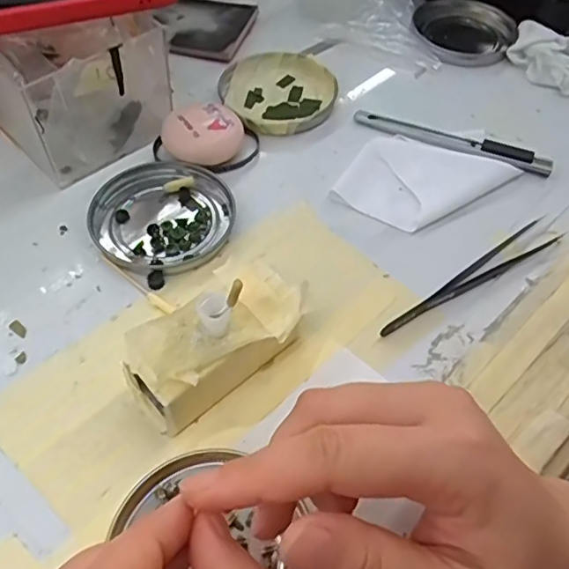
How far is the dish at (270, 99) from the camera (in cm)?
39.9
